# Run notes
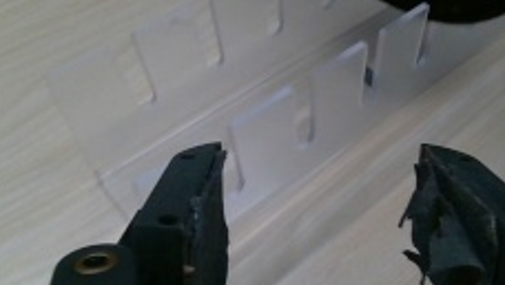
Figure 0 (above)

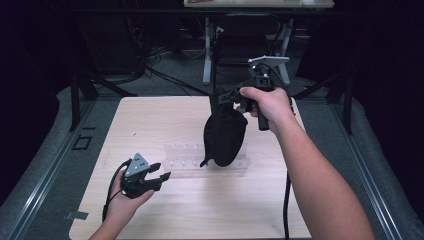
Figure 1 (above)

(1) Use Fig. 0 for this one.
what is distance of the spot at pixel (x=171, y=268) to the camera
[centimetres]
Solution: about 7.6 cm
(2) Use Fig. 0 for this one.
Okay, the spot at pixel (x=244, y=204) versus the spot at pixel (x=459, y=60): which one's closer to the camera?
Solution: the spot at pixel (x=244, y=204)
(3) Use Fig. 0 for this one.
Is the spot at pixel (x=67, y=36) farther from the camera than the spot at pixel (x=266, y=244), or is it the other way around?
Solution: the spot at pixel (x=67, y=36)
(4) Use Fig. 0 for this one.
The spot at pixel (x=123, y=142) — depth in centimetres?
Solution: about 25.3 cm
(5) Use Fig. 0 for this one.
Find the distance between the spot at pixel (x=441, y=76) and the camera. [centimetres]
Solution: about 28.9 cm
